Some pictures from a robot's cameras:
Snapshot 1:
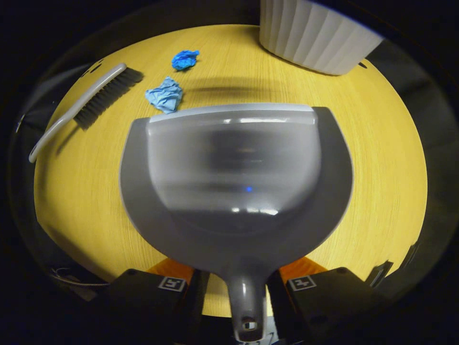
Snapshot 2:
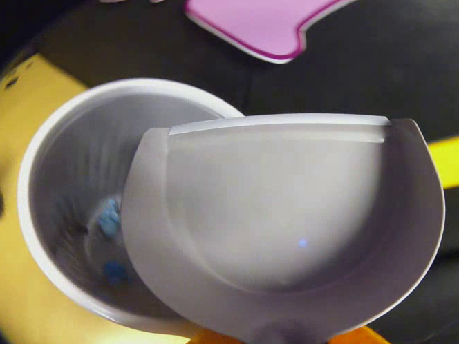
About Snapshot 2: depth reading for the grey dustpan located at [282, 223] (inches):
5.3
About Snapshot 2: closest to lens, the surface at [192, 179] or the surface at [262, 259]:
surface at [262, 259]
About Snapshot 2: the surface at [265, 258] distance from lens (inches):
5.1
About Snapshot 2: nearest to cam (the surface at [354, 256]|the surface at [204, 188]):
surface at [354, 256]
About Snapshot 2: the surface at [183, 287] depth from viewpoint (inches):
4.2
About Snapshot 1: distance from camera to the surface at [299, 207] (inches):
5.2
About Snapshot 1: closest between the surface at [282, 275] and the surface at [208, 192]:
surface at [282, 275]
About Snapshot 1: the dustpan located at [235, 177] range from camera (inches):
5.7
